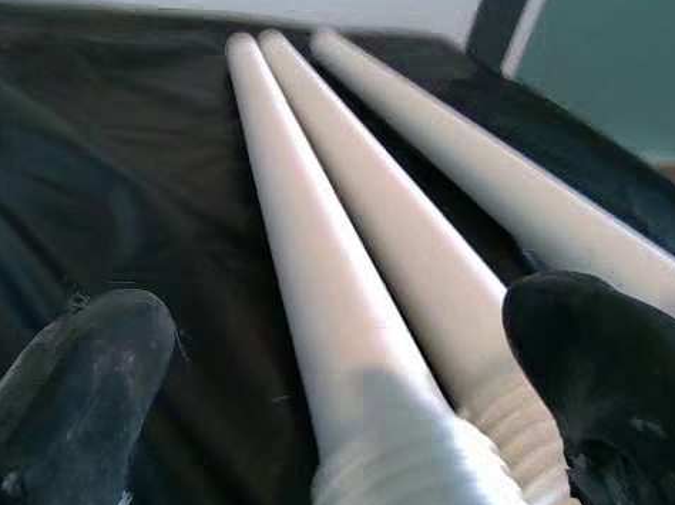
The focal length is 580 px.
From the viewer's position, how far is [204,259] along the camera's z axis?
0.221 metres

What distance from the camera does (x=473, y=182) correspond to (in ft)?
0.940

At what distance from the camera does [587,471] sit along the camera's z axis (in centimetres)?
7.9

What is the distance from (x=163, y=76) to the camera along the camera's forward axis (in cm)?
37.5

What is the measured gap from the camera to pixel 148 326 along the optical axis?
89 mm

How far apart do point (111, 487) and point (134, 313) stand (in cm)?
2.5

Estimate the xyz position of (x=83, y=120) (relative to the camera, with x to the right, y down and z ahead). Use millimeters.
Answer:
(-137, -71, 299)

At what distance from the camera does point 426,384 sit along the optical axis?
129 mm

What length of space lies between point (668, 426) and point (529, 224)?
189 mm

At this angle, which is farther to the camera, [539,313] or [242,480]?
[242,480]

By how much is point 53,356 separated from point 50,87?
1.007 ft

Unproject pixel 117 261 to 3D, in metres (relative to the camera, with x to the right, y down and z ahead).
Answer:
(-0.082, 0.003, 0.207)

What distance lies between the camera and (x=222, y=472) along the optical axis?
13.8cm

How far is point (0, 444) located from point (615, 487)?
0.237 ft

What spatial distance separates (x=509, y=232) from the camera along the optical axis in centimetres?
26.6

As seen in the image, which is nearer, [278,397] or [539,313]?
[539,313]

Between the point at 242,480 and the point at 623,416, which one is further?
the point at 242,480

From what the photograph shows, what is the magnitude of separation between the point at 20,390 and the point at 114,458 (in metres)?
0.017

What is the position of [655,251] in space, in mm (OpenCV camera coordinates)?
(106, 0, 200)

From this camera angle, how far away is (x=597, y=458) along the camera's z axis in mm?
77
